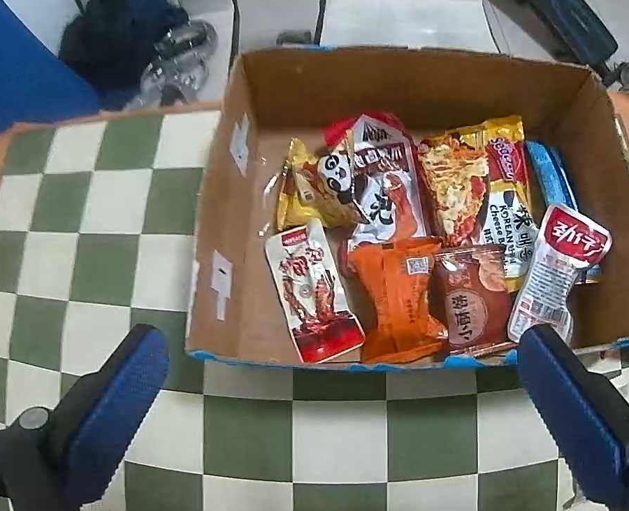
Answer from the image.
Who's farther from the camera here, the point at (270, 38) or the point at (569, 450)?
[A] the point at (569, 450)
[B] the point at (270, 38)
B
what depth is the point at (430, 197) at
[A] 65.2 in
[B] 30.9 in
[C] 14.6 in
C
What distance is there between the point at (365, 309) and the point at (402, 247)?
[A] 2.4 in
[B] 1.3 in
A
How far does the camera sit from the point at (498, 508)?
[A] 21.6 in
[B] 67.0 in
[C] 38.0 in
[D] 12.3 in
D
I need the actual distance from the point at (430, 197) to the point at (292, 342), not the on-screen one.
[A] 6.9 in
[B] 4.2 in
A
